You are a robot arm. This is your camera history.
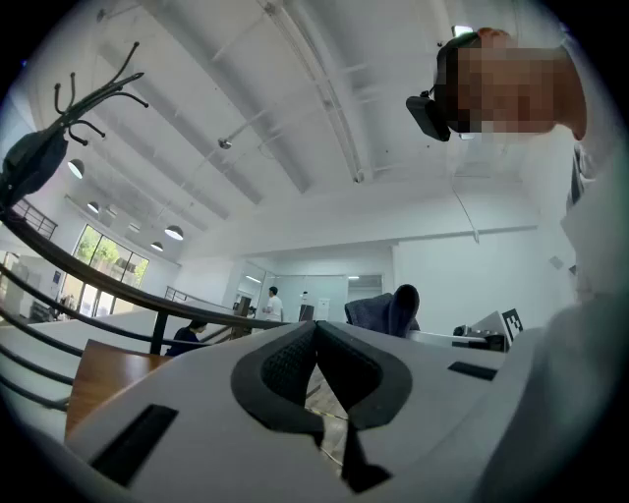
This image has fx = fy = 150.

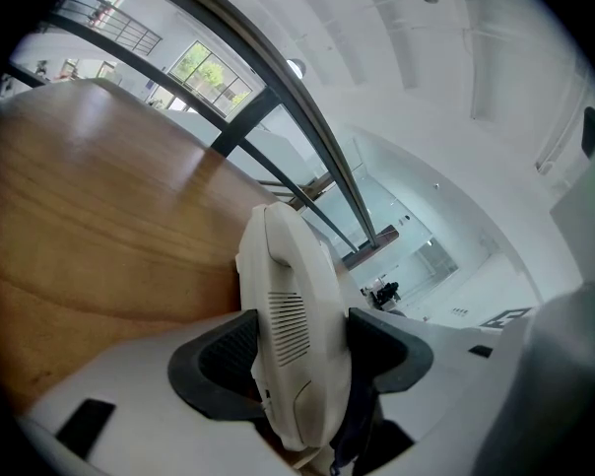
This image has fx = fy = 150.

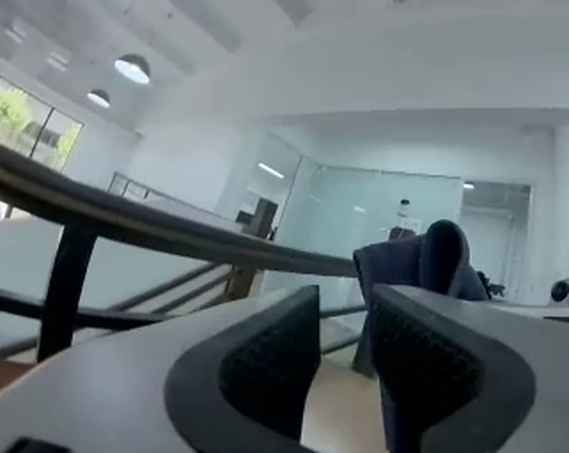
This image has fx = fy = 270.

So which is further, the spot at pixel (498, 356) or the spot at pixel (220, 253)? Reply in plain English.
The spot at pixel (220, 253), it's more distant.
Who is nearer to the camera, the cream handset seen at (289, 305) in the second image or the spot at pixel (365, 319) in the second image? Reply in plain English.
The spot at pixel (365, 319) in the second image is the nearer one.
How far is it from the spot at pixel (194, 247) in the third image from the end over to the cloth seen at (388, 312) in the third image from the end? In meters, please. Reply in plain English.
Just about 7.43 m.
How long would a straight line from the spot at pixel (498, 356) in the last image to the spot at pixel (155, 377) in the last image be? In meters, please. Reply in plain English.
It's about 0.08 m.
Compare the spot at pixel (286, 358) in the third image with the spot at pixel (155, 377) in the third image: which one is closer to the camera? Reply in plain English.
The spot at pixel (155, 377) in the third image, it seems.
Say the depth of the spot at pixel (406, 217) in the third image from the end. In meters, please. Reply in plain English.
It's roughly 2.38 m from the lens.
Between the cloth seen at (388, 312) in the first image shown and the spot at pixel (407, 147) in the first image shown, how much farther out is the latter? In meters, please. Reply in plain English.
It's 2.19 m deeper.
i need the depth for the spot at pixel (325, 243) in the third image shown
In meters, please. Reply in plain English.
4.97 m or so.
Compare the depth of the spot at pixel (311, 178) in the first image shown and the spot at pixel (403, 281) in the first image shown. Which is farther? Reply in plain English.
The spot at pixel (311, 178) in the first image shown lies farther out.
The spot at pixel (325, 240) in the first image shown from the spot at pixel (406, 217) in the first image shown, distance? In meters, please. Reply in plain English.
Straight line: 1.55 m.
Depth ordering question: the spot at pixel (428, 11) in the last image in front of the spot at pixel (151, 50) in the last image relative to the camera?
yes
